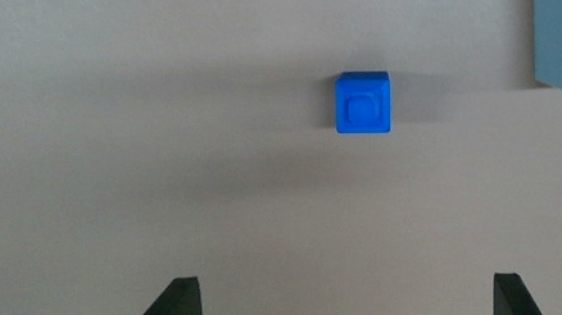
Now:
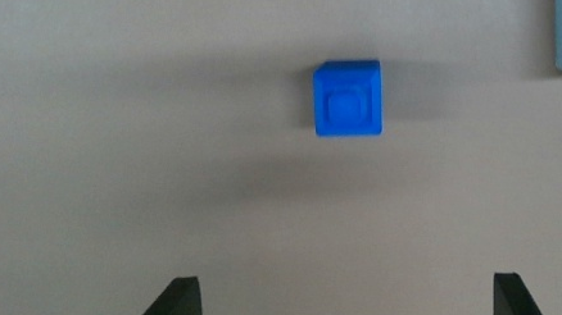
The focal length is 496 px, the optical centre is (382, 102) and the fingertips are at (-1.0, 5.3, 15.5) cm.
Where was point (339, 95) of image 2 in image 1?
[357, 100]
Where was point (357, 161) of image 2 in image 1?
[367, 157]
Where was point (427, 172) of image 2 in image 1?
[427, 166]
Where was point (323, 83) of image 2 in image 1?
[344, 91]
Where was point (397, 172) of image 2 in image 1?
[401, 166]
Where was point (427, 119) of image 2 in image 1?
[428, 122]
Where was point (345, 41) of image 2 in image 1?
[359, 56]
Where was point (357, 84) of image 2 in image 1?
[371, 92]
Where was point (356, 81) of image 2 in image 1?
[370, 89]
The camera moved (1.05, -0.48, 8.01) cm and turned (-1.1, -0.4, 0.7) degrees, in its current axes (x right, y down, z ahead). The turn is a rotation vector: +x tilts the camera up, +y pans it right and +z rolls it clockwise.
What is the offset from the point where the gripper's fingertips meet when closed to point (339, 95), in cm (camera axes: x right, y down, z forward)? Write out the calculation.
Match in image 1: (357, 100)
Lens distortion: small
With the camera's turn undone = (357, 100) rotated by (1.1, 0.4, -0.7) degrees = (360, 91)
Parallax in x = 360 − 339 = 21 px
Pixels from centre = 360 − 382 = -22 px
Depth = (focal length × move right − pixels from centre × move ahead) ÷ parallax = (496 × 1.05 − (-22) × 8.01) ÷ 21 = (520.8 − (-176.22)) ÷ 21 = 697.02 ÷ 21 = 33.2 cm
Right of the camera = (x − centre x) × depth ÷ focal length = (339 − 382) × 33.2 ÷ 496 = -2.9 cm
Down from the camera = (y − centre y) × depth ÷ focal length = (95 − 102) × 33.2 ÷ 496 = -0.5 cm
From the fingertips = (right, down, depth) − fingertips = (-2.9, -0.5, 33.2) − (-1.0, 5.3, 15.5) = (-1.9, -5.8, 17.7) cm
Would closing now pinch that exact spot? no
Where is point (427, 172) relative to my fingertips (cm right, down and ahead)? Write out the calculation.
Match in image 1: (427, 166)
Lens distortion: small
With the camera's turn undone = (427, 166) rotated by (1.1, 0.4, -0.7) degrees = (431, 156)
Parallax in y = 156 − 172 = -16 px
Pixels from centre = 156 − 102 = 54 px
Depth = (focal length × move down − pixels from centre × move ahead) ÷ parallax = (496 × (-0.48) − 54 × 8.01) ÷ (-16) = (-238.08 − 432.54) ÷ (-16) = -670.62 ÷ (-16) = 41.9 cm
Right of the camera = (x − centre x) × depth ÷ focal length = (427 − 382) × 41.9 ÷ 496 = 3.8 cm
Down from the camera = (y − centre y) × depth ÷ focal length = (172 − 102) × 41.9 ÷ 496 = 5.9 cm
From the fingertips = (right, down, depth) − fingertips = (3.8, 5.9, 41.9) − (-1.0, 5.3, 15.5) = (4.8, 0.6, 26.4) cm
Would closing now pinch that exact spot? no
